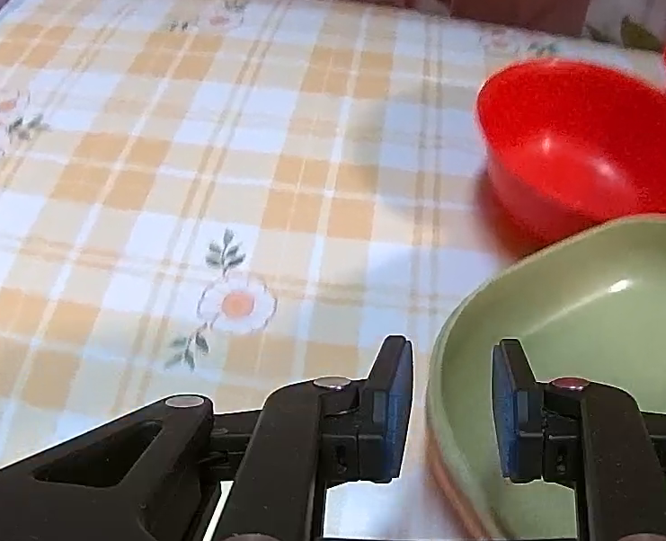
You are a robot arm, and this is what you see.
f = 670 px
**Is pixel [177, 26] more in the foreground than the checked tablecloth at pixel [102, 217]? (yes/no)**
No

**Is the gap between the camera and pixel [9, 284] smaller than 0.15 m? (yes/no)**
No

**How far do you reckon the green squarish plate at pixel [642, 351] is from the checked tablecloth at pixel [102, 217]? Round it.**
Roughly 0.24 m

